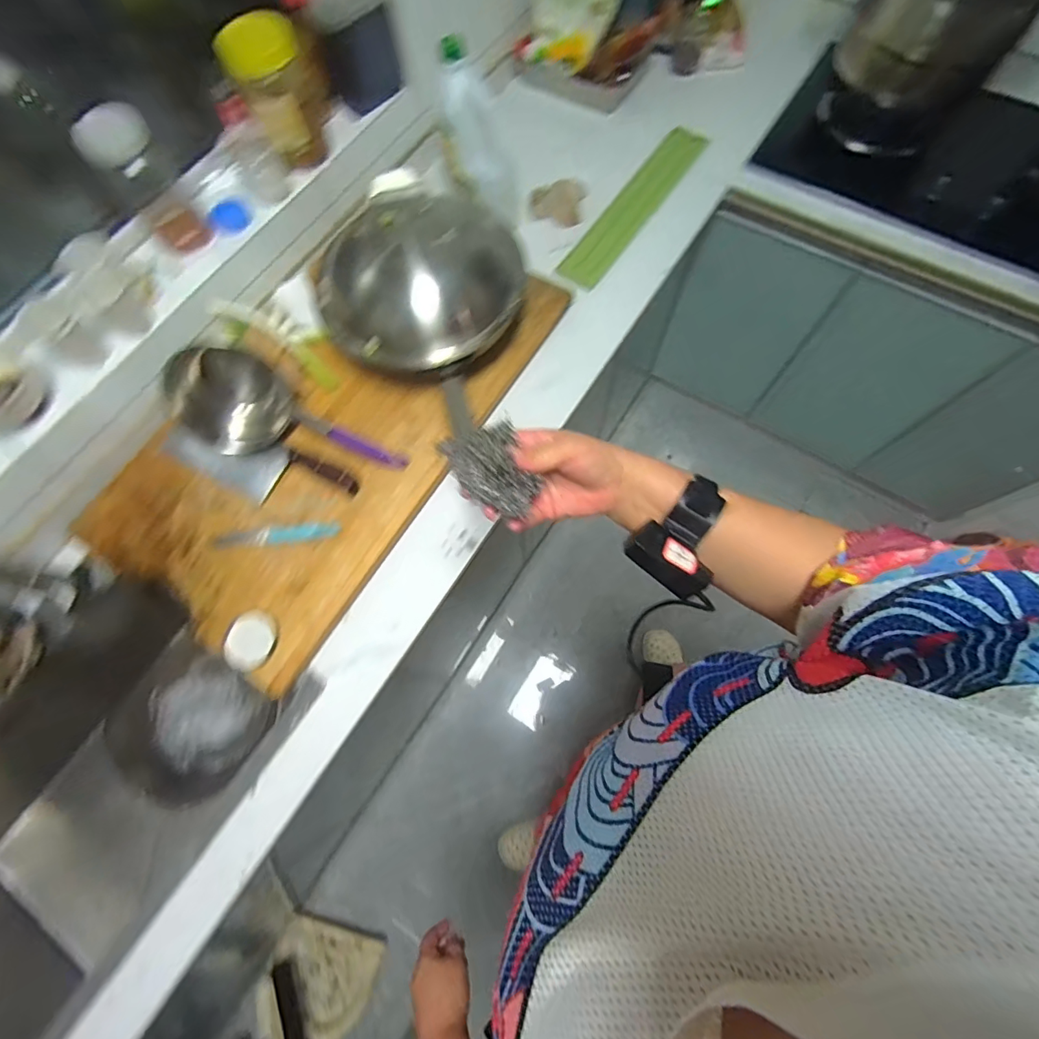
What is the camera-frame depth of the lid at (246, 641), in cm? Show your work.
Edges: (265, 614), (235, 668)
True size across the line of sight ~ 8.3 cm
Apparent size = sqrt((265 - 235)**2 + (668 - 614)**2) = 62 px
Focal length ~ 480 px
Distance from the camera = focal length * true size / apparent size = 480 * 8.3 / 62 = 64.3 cm
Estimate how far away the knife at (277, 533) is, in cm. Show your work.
Edges: (215, 538), (340, 531)
True size across the line of sight ~ 17.9 cm
Apparent size = sqrt((340 - 215)**2 + (538 - 531)**2) = 125 px
Distance from the camera = focal length * true size / apparent size = 480 * 17.9 / 125 = 68.7 cm
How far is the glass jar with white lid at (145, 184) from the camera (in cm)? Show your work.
Edges: (92, 107), (189, 253)
True size across the line of sight ~ 24.9 cm
Apparent size = sqrt((189 - 92)**2 + (253 - 107)**2) = 175 px
Distance from the camera = focal length * true size / apparent size = 480 * 24.9 / 175 = 68.3 cm
